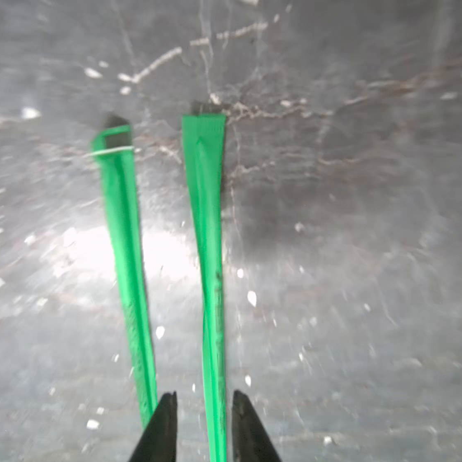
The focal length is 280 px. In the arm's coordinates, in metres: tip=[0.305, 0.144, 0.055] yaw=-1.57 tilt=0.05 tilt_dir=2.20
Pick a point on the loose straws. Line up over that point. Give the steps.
Loose straws: at (210, 278)
Spot straight below the gripper: (213, 313)
Offset right in the picture ~ -0.002 m
Offset up in the picture ~ 0.019 m
Picture right, in the arm's axes = (cos(yaw), sin(yaw)) = (cos(-1.57), sin(-1.57)) = (0.001, -1.000)
Picture up, in the arm's axes = (-sin(yaw), cos(yaw)) = (1.000, 0.001)
Move = offset right * picture right + offset up * picture up = -0.002 * (0.001, -1.000) + 0.019 * (1.000, 0.001) = (0.019, 0.002) m
New position = tip + move = (0.305, 0.144) + (0.019, 0.002) = (0.324, 0.146) m
Distance to move = sqrt(0.019**2 + 0.002**2) = 0.019 m
Already lined up (within 0.02 m)? 0.019 < 0.02, so yes
